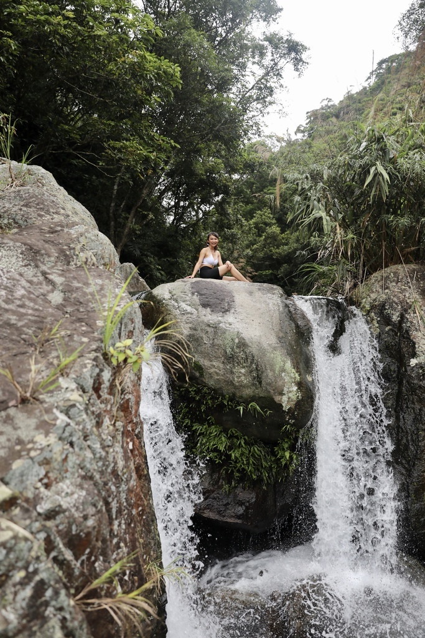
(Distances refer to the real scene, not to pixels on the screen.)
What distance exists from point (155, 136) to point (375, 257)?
5.69 metres

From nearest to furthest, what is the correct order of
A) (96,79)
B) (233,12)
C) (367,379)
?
(367,379), (96,79), (233,12)

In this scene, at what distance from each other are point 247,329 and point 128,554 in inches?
112

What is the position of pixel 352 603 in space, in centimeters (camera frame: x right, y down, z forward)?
(122, 247, 360)

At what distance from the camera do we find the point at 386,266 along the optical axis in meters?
5.89

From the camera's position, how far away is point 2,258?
9.43ft

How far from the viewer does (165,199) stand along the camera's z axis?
14.0m

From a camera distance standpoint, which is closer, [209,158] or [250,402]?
[250,402]

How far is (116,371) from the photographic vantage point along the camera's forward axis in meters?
2.36

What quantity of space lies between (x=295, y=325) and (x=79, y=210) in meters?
2.92

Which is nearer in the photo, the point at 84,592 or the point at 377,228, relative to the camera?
the point at 84,592

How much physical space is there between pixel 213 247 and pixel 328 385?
276 cm

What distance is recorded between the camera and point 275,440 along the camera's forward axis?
14.9ft

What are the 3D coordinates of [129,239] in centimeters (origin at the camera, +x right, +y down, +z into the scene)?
(-240, -228, 1187)

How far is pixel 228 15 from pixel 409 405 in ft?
43.5

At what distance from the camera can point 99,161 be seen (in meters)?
8.98

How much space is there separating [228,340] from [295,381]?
2.95 ft

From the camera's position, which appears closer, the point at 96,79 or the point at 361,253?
the point at 361,253

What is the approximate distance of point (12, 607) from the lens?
1336 millimetres

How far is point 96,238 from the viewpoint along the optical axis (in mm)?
3525

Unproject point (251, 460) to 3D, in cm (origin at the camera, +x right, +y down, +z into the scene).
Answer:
(41, 149, 437)

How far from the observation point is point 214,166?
12.6 metres

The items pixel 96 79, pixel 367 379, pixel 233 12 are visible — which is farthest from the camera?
pixel 233 12
